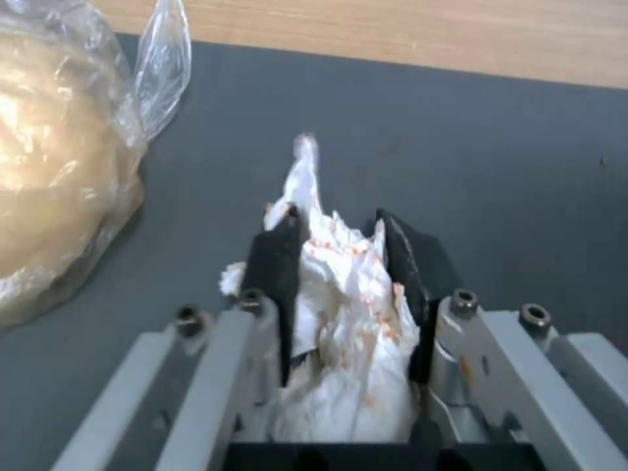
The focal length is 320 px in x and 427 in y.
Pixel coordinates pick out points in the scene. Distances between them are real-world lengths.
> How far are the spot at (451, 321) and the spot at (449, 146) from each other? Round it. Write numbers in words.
ten centimetres
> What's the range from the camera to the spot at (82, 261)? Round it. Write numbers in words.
eleven centimetres
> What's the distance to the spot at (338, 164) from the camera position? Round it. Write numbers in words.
fifteen centimetres
